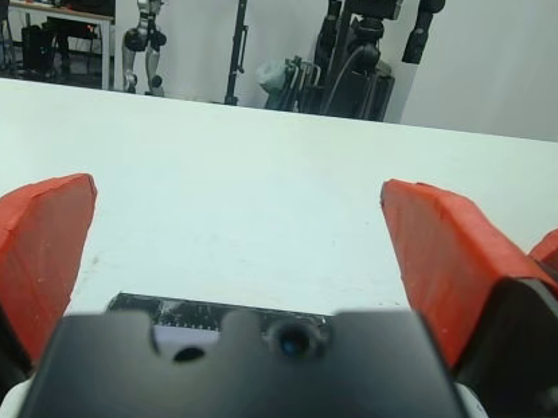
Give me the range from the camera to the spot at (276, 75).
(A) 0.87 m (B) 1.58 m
(B)

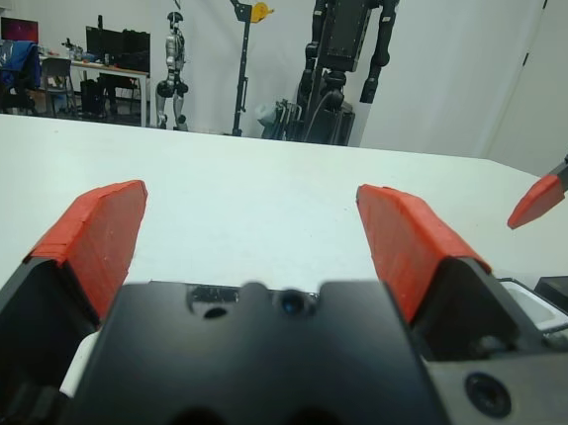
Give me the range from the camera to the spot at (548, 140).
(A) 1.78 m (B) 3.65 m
(A)

